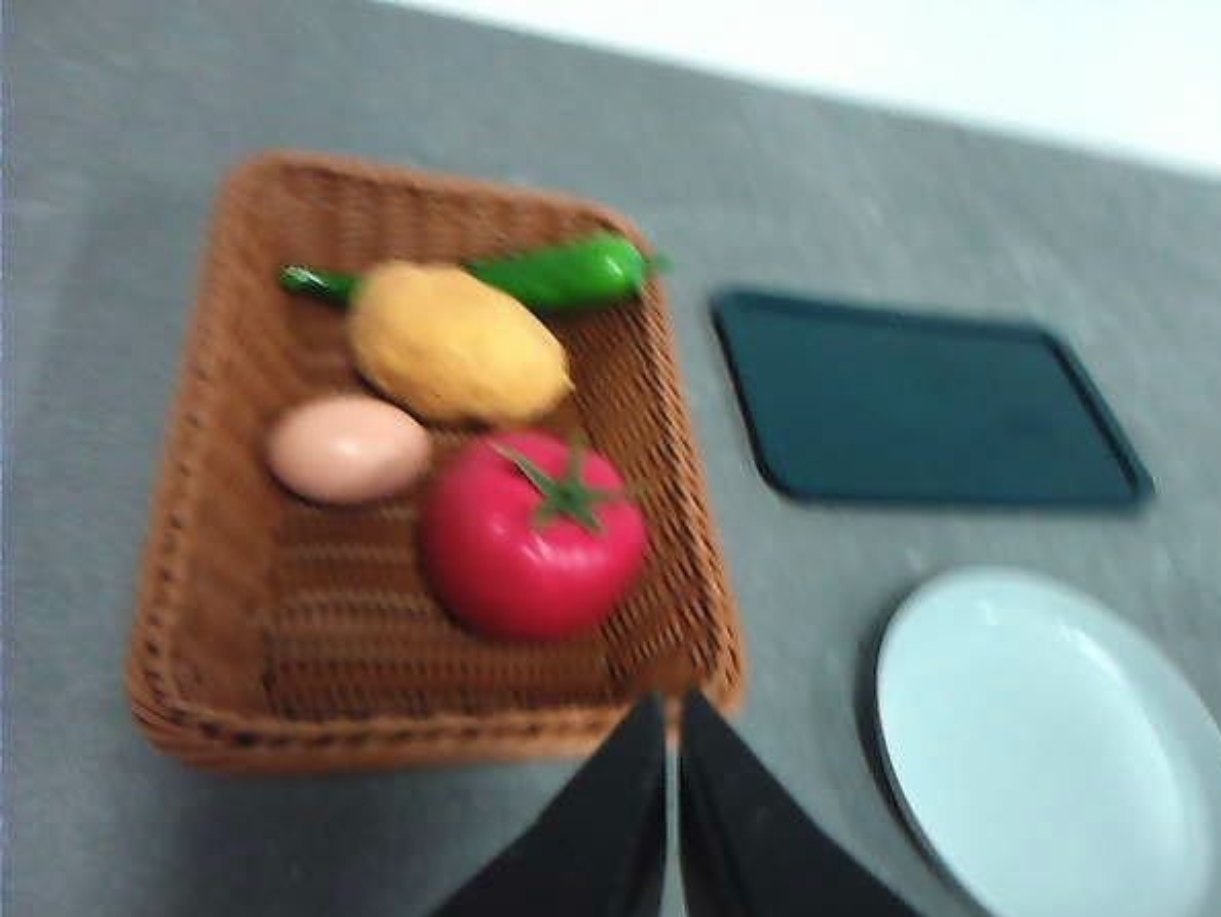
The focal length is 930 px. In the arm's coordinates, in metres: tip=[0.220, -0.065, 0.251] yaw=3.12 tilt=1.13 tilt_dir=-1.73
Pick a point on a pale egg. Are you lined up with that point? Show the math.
Pale egg: pixel (344, 451)
Spot straight below the gripper: below the image
Offset right in the image ≈ -0.083 m
Offset up in the image ≈ 0.194 m
Image right, in the arm's axes = (cos(yaw), sin(yaw)) = (cos(3.12), sin(3.12)) = (-1.000, 0.022)
Image up, in the arm's axes = (-sin(yaw), cos(yaw)) = (-0.022, -1.000)
Move = offset right · image right + offset up · image up = -0.083 · (-1.000, 0.022) + 0.194 · (-0.022, -1.000) = (0.079, -0.196) m
Target = tip + move = (0.220, -0.065) + (0.079, -0.196) = (0.299, -0.261) m
Distance to move = √(0.079² + (-0.196)²) = 0.211 m
Lined up (within 0.02 m)? 0.211 ≥ 0.02, so no
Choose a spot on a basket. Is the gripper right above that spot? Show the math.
Basket: pixel (229, 679)
Spot straight below the gripper: below the image
Offset right in the image ≈ -0.099 m
Offset up in the image ≈ 0.107 m
Image right, in the arm's axes = (cos(yaw), sin(yaw)) = (cos(3.12), sin(3.12)) = (-1.000, 0.022)
Image up, in the arm's axes = (-sin(yaw), cos(yaw)) = (-0.022, -1.000)
Move = offset right · image right + offset up · image up = -0.099 · (-1.000, 0.022) + 0.107 · (-0.022, -1.000) = (0.097, -0.109) m
Target = tip + move = (0.220, -0.065) + (0.097, -0.109) = (0.317, -0.174) m
Distance to move = √(0.097² + (-0.109)²) = 0.146 m
Lined up (within 0.02 m)? 0.146 ≥ 0.02, so no
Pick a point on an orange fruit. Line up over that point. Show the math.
Orange fruit: pixel (457, 342)
Spot straight below the gripper: below the image
Offset right in the image ≈ -0.051 m
Offset up in the image ≈ 0.246 m
Image right, in the arm's axes = (cos(yaw), sin(yaw)) = (cos(3.12), sin(3.12)) = (-1.000, 0.022)
Image up, in the arm's axes = (-sin(yaw), cos(yaw)) = (-0.022, -1.000)
Move = offset right · image right + offset up · image up = -0.051 · (-1.000, 0.022) + 0.246 · (-0.022, -1.000) = (0.046, -0.247) m
Target = tip + move = (0.220, -0.065) + (0.046, -0.247) = (0.266, -0.312) m
Distance to move = √(0.046² + (-0.247)²) = 0.251 m
Already lined up (within 0.02 m)? 0.251 ≥ 0.02, so no
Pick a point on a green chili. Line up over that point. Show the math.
Green chili: pixel (560, 270)
Spot straight below the gripper: below the image
Offset right in the image ≈ -0.014 m
Offset up in the image ≈ 0.315 m
Image right, in the arm's axes = (cos(yaw), sin(yaw)) = (cos(3.12), sin(3.12)) = (-1.000, 0.022)
Image up, in the arm's axes = (-sin(yaw), cos(yaw)) = (-0.022, -1.000)
Move = offset right · image right + offset up · image up = -0.014 · (-1.000, 0.022) + 0.315 · (-0.022, -1.000) = (0.007, -0.315) m
Target = tip + move = (0.220, -0.065) + (0.007, -0.315) = (0.227, -0.380) m
Distance to move = √(0.007² + (-0.315)²) = 0.315 m
Already lined up (within 0.02 m)? 0.315 ≥ 0.02, so no
